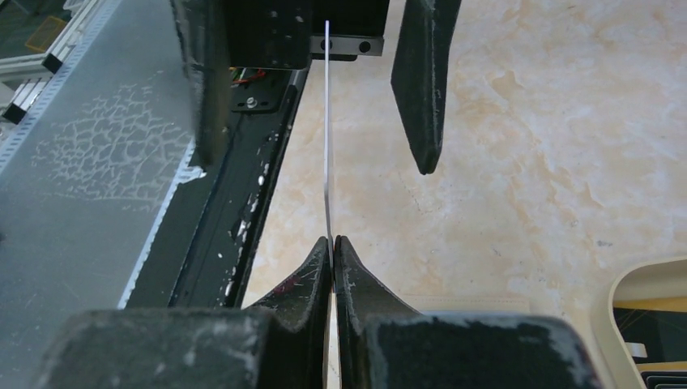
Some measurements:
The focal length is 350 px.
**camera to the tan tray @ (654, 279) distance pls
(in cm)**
24 centimetres

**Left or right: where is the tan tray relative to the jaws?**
right

